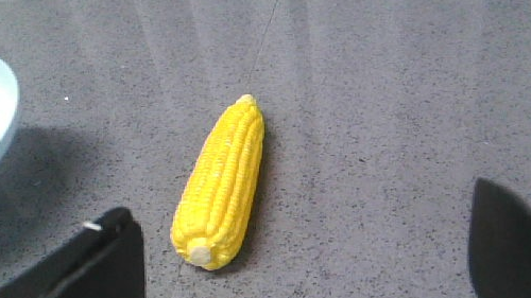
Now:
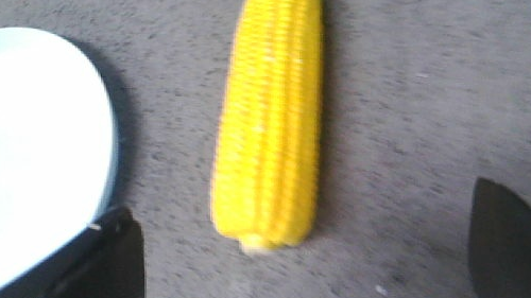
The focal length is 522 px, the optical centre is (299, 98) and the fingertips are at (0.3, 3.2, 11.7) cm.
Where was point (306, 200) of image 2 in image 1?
[240, 222]
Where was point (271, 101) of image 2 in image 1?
[226, 164]
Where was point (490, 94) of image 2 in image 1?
[368, 190]
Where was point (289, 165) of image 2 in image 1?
[232, 198]
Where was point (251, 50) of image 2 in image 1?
[216, 140]
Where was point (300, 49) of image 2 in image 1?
[249, 145]
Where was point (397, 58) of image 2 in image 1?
[311, 171]
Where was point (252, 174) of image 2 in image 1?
[207, 196]
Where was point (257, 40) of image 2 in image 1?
[221, 136]
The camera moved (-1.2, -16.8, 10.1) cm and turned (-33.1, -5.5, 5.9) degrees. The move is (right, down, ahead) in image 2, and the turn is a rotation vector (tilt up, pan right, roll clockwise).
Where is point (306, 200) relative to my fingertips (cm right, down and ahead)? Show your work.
In image 1: (240, 222)
Lens distortion: small
Corrected for the turn = (240, 222) rotated by (33.1, 5.5, -5.9) degrees = (288, -86)
Disparity in y = -86 − 200 = -286 px
Pixels from centre = -86 − 98 = -184 px
Depth = (focal length × move down − pixels from centre × move ahead) / disparity = (522 × (-16.8) − (-184) × 10.1) / (-286) = (-8769.6 − (-1858.4)) / (-286) = -6911.2 / (-286) = 24.2 cm
Right of the camera = (x − centre x) × depth / focal length = (306 − 299) × 24.2 / 522 = 0.3 cm
Down from the camera = (y − centre y) × depth / focal length = (200 − 98) × 24.2 / 522 = 4.7 cm
Offset = (right, down, depth) − fingertips = (0.3, 4.7, 24.2) − (0.3, 3.2, 11.7) = (0.0, 1.5, 12.5) cm
Is that point where the fingertips would close? no
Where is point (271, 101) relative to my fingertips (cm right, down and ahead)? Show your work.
In image 1: (226, 164)
Lens distortion: small
Corrected for the turn = (226, 164) rotated by (33.1, 5.5, -5.9) degrees = (264, -149)
Disparity in y = -149 − 101 = -250 px
Pixels from centre = -149 − 98 = -247 px
Depth = (focal length × move down − pixels from centre × move ahead) / disparity = (522 × (-16.8) − (-247) × 10.1) / (-250) = (-8769.6 − (-2494.7)) / (-250) = -6274.9 / (-250) = 25.1 cm
Right of the camera = (x − centre x) × depth / focal length = (271 − 299) × 25.1 / 522 = -1.3 cm
Down from the camera = (y − centre y) × depth / focal length = (101 − 98) × 25.1 / 522 = 0.1 cm
Offset = (right, down, depth) − fingertips = (-1.3, 0.1, 25.1) − (0.3, 3.2, 11.7) = (-1.6, -3.1, 13.4) cm
Is that point where the fingertips would close? no
